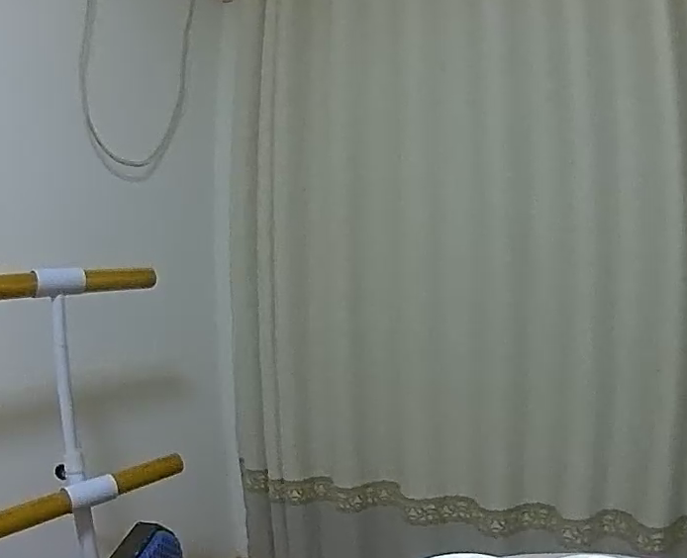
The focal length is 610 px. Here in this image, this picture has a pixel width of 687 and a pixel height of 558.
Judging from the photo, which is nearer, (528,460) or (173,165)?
(528,460)

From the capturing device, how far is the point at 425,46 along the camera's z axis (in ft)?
6.007

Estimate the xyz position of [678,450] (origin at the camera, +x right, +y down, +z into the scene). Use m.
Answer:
(0.838, 0.422, 1.378)

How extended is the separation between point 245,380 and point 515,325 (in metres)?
1.044

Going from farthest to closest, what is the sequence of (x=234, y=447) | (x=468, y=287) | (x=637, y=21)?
(x=234, y=447) → (x=468, y=287) → (x=637, y=21)

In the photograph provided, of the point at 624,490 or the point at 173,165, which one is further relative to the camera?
the point at 173,165

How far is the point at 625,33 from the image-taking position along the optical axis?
1.417 meters

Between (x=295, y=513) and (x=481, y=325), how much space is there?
3.258 ft

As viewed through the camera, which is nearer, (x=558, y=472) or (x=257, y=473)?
(x=558, y=472)

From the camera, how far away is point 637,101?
1410mm

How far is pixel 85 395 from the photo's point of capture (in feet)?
5.794

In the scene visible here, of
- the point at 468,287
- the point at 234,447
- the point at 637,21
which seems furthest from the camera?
the point at 234,447

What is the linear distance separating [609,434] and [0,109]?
193.4 cm

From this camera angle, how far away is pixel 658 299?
1.400 meters

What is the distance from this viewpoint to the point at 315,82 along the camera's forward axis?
207.6cm

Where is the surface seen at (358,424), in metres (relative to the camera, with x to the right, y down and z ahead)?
(0.046, 0.470, 1.995)

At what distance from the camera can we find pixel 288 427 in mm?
2149

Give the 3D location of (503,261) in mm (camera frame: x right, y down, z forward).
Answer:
(434, -51, 1682)

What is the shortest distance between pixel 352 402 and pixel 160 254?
0.803 meters

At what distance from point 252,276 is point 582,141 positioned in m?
1.231

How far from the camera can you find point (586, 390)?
151.4 centimetres

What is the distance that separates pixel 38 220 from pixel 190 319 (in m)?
0.653

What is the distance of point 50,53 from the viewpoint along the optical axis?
1.704 meters
